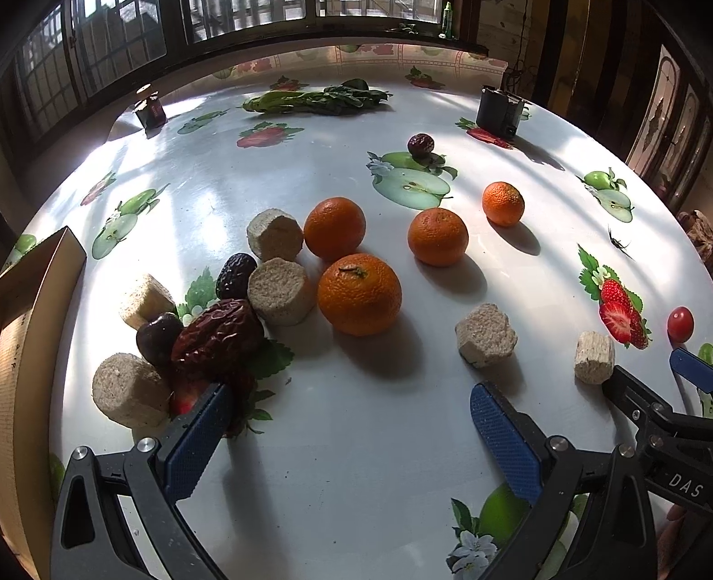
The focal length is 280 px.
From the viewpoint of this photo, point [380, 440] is 3.9 inches away.
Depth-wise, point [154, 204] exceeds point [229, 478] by 4.4 inches.
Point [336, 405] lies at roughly 4.2 inches from the camera.
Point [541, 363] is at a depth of 4.6 inches.
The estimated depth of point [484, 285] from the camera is 5.7 inches.
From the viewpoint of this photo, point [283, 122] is 11.4 inches away.
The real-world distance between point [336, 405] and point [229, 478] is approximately 2.2 inches.
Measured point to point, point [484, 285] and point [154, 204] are 10.7 inches apart.
